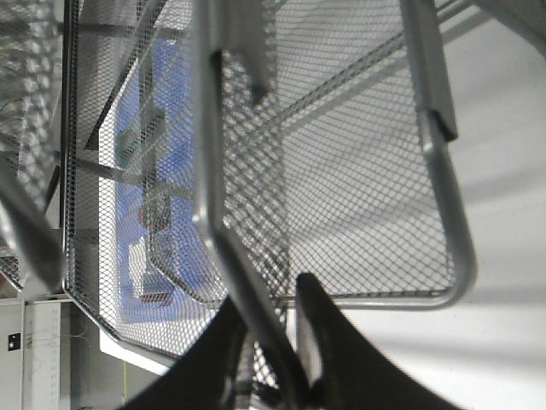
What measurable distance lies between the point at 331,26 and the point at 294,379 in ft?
0.70

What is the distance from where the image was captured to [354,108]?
0.754ft

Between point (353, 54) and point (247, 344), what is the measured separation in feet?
0.61

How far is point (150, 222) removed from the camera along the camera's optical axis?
285 mm

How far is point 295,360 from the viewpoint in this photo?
8.2 cm

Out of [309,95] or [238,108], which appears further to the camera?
[309,95]

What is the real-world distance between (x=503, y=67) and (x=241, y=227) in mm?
137

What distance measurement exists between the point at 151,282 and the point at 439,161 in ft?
0.70

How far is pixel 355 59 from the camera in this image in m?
0.23

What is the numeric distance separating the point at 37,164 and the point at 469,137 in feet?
0.71

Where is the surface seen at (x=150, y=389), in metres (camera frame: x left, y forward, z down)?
(0.019, 0.067, 0.031)

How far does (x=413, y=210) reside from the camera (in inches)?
8.10

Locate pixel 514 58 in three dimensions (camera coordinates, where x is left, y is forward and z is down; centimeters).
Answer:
(-9.8, 17.1, -5.5)

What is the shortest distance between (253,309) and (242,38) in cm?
5.1

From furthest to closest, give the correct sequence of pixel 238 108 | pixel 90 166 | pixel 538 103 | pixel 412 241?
pixel 90 166, pixel 412 241, pixel 538 103, pixel 238 108

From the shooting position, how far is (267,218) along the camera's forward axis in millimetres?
115

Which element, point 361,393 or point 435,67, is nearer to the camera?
point 361,393

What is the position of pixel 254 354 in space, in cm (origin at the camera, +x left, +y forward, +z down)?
(0.4, 9.4, 3.5)

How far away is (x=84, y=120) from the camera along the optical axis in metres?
0.30

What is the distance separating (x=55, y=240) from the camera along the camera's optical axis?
0.315ft

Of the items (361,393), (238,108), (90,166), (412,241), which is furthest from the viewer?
(90,166)

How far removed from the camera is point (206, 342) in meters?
0.08

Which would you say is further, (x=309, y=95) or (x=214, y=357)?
(x=309, y=95)
